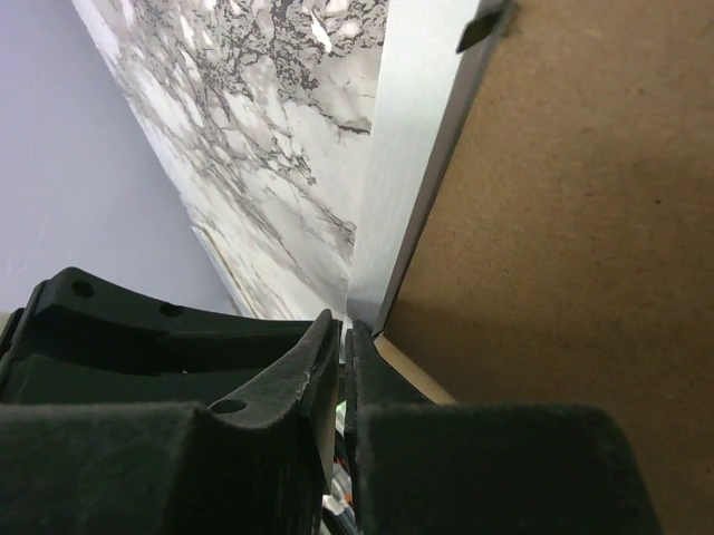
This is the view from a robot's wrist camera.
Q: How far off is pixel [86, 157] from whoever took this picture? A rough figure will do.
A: 521 millimeters.
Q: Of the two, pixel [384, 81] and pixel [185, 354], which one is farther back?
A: Pixel [185, 354].
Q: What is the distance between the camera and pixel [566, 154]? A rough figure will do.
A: 60 millimeters.
